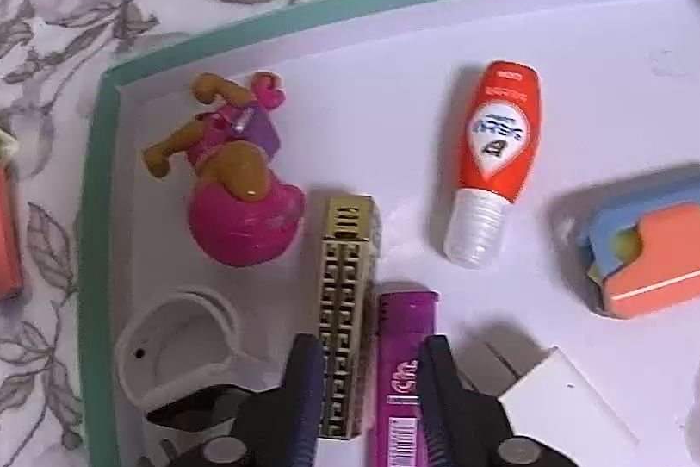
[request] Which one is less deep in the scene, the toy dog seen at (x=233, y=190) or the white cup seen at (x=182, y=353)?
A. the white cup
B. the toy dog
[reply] B
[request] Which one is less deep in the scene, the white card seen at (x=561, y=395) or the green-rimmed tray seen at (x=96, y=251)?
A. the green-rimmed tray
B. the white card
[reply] B
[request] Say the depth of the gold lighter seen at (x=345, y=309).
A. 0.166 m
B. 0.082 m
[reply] A
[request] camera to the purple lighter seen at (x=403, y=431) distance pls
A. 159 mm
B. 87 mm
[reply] A
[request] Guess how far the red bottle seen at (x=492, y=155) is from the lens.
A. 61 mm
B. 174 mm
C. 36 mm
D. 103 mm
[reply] B
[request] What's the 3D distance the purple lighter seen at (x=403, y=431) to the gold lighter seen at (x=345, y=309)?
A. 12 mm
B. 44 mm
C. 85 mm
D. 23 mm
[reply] B
